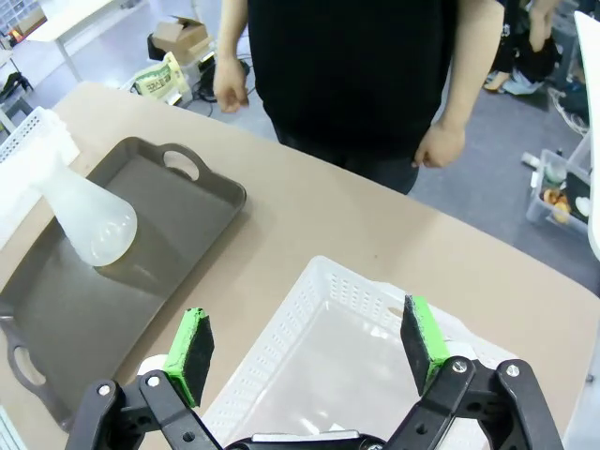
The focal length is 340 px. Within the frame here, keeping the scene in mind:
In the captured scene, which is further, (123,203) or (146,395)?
(123,203)

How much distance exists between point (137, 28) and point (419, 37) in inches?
143.18

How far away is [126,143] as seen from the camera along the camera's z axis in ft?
1.659

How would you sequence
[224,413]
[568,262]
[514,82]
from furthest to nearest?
1. [514,82]
2. [568,262]
3. [224,413]

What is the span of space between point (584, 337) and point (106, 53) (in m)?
3.785

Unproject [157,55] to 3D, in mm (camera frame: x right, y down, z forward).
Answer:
(-984, -1220, 1980)

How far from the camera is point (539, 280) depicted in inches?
13.28

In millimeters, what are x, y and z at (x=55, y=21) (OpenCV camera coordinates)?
(-1710, -1479, 1578)

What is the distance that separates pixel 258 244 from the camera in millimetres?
410

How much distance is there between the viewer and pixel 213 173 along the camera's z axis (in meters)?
0.438

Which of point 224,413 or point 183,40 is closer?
point 224,413

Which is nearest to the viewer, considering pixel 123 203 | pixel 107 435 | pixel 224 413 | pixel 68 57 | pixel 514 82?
pixel 107 435

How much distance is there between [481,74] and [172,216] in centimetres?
50.5

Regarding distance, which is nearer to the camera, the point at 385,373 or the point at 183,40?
the point at 385,373

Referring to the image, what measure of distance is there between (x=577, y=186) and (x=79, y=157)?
1843mm

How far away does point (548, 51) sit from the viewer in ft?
4.549

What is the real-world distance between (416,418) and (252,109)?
193.0 cm

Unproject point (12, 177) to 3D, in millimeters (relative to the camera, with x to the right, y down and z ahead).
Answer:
(-611, -118, 528)

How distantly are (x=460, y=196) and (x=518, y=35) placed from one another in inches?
44.47

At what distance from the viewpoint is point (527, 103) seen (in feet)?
5.441

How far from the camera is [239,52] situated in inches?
85.81

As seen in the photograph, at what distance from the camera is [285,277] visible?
0.385 meters

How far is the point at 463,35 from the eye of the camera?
0.401 m
